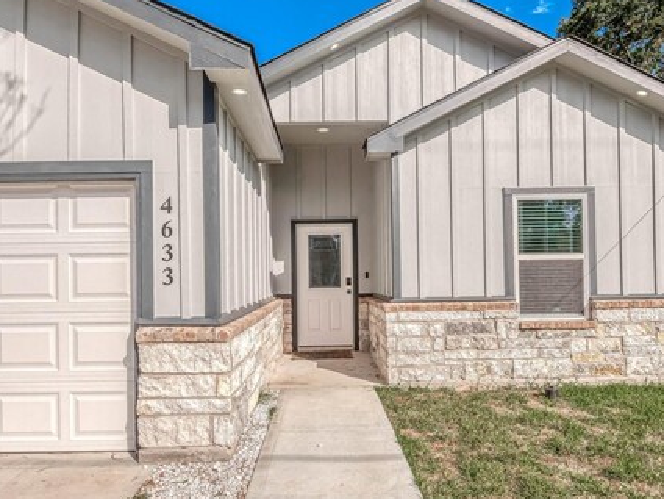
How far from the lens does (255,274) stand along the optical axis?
619 cm

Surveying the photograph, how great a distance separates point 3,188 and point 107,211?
2.81 feet

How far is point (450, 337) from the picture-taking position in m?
5.78

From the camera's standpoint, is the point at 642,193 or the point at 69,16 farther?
the point at 642,193

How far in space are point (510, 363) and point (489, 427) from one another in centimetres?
160

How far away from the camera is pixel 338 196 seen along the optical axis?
27.3ft

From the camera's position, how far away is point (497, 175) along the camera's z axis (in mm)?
5779

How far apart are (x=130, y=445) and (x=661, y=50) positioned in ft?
76.8

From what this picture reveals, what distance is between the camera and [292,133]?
772 cm

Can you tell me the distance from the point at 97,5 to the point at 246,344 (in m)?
3.21

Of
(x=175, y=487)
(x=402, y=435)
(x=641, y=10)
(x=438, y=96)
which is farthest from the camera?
(x=641, y=10)

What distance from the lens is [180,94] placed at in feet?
13.0

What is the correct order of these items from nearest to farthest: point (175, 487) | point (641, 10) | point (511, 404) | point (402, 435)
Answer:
point (175, 487) → point (402, 435) → point (511, 404) → point (641, 10)

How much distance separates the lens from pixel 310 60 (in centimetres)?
724

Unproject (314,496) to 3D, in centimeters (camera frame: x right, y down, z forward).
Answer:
(-11, 171, 329)

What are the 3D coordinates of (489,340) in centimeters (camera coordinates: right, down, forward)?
(201, 114, 575)

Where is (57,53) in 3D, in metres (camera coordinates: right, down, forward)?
(-2.26, -1.62, 3.98)

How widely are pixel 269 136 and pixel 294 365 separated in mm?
3591

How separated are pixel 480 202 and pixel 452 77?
268cm

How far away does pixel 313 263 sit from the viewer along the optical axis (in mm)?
8429

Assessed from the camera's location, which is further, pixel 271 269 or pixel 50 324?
pixel 271 269

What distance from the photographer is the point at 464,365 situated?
228 inches

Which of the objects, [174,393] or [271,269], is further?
[271,269]
